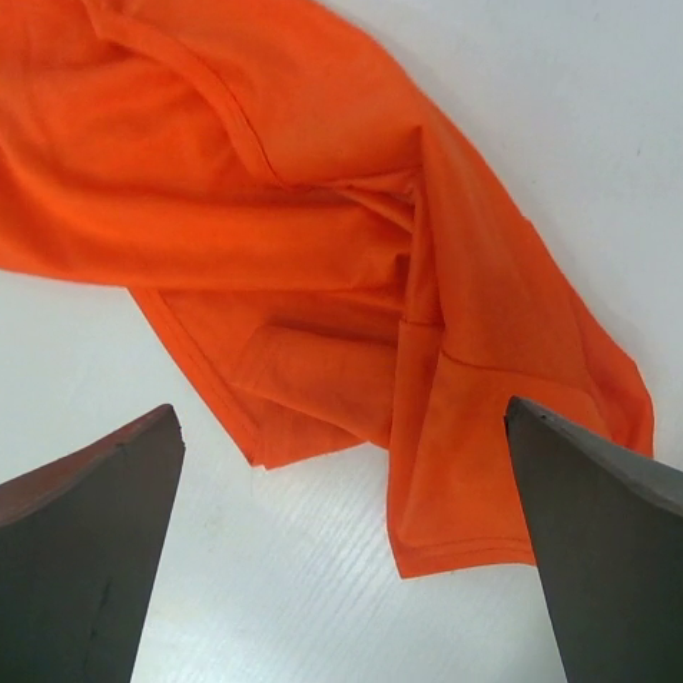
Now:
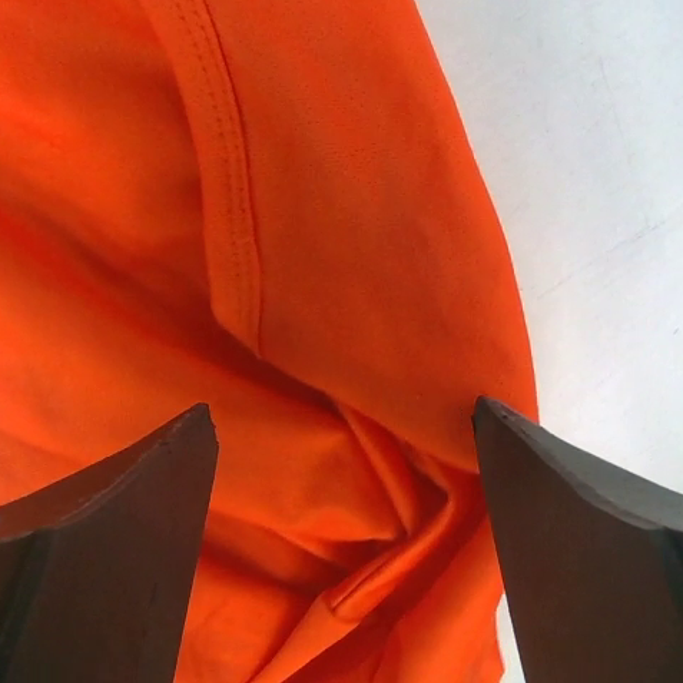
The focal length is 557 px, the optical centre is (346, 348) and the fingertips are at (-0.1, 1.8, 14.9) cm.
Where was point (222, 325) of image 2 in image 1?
[254, 175]
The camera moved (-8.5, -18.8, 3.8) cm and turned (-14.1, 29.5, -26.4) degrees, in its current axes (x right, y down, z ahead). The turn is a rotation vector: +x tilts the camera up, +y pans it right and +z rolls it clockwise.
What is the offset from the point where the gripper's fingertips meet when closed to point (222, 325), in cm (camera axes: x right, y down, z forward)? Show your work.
Match in image 1: (254, 175)
Lens distortion: small
Without the rotation = (254, 175) rotated by (14.1, -29.5, 26.4) degrees = (43, -166)
Parallax in y = -166 - 325 = -491 px
Pixels from centre = -166 - 348 = -514 px
Depth = (focal length × move down - pixels from centre × move ahead) / parallax = (557 × (-18.8) - (-514) × 3.8) / (-491) = (-10471.6 - (-1953.2)) / (-491) = -8518.4 / (-491) = 17.3 cm
Right of the camera = (x - centre x) × depth / focal length = (222 - 346) × 17.3 / 557 = -3.9 cm
Down from the camera = (y - centre y) × depth / focal length = (325 - 348) × 17.3 / 557 = -0.7 cm
From the fingertips = (right, down, depth) - fingertips = (-3.9, -0.7, 17.3) - (-0.1, 1.8, 14.9) = (-3.8, -2.5, 2.4) cm
Would the fingertips close on that exact spot? no
